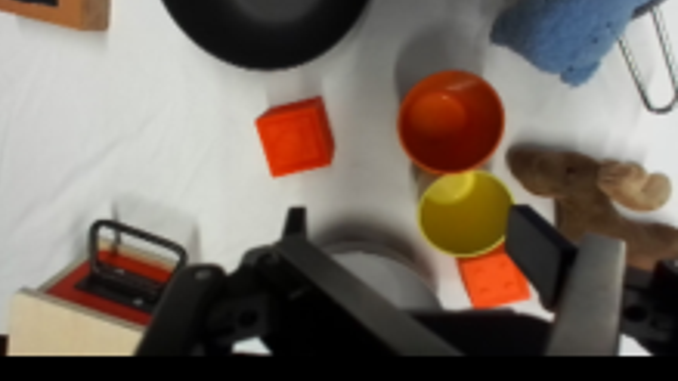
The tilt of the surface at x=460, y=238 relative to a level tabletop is 76°.
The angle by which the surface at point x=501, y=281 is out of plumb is 88°.
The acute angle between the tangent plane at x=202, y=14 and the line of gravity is 24°.
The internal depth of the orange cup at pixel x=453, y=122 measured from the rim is 0.079 meters.
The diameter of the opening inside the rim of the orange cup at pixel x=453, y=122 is 0.073 meters.
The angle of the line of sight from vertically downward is 22°.
